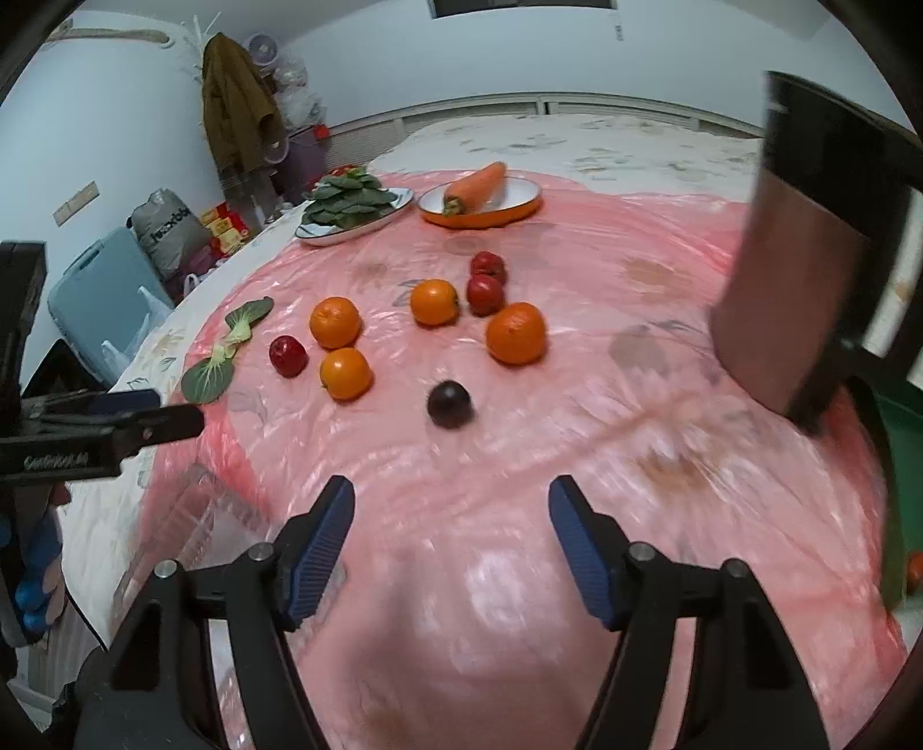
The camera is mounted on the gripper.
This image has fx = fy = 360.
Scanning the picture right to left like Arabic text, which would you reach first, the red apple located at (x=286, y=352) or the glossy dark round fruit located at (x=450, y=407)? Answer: the glossy dark round fruit
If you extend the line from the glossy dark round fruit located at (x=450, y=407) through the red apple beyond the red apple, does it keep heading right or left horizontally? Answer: left
